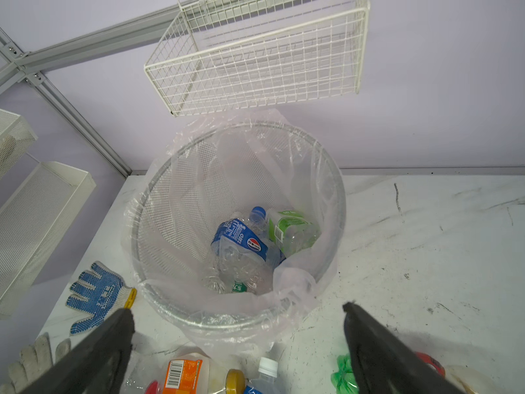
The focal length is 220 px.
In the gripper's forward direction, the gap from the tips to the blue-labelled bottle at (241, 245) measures 24.6 cm.
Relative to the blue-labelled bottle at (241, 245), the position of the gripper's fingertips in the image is lower.
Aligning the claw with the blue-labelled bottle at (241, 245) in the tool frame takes 1.4 cm right and 17.0 cm down.
